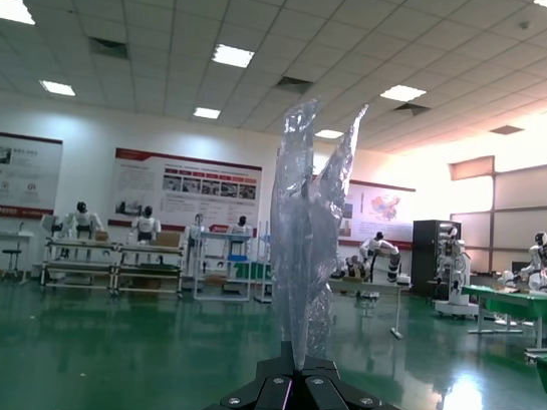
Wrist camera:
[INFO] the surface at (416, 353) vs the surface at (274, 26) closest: The surface at (416, 353)
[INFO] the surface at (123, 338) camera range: 4.0 metres
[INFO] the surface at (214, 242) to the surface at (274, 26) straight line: 4.0 metres
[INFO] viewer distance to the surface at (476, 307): 6.1 metres
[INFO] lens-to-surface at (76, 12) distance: 4.9 metres
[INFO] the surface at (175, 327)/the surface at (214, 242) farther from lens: The surface at (214, 242)
